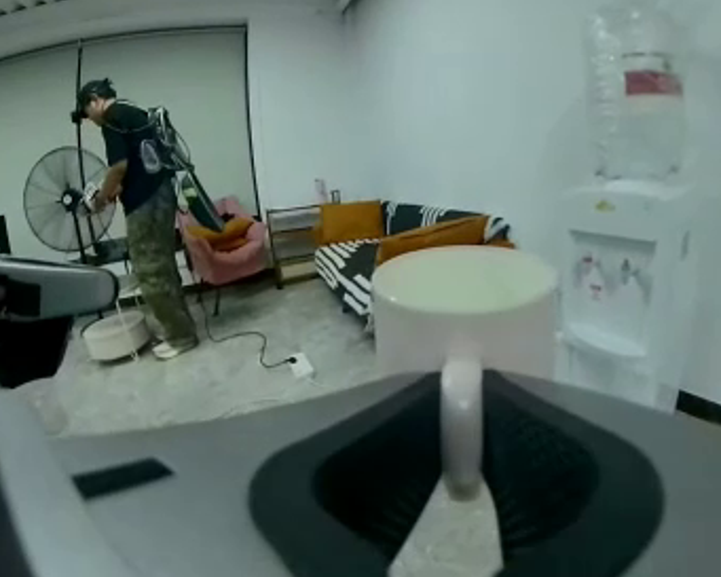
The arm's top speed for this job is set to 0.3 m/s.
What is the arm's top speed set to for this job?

0.3 m/s

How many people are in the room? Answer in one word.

One

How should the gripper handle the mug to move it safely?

Hold it firmly by the handle and keep it upright so nothing spills.

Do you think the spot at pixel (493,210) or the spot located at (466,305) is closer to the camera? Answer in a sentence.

It's the spot located at (466,305).

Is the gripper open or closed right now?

The gripper looks closed around the mug's handle.

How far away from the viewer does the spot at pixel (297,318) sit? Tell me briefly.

2.37 meters or so.

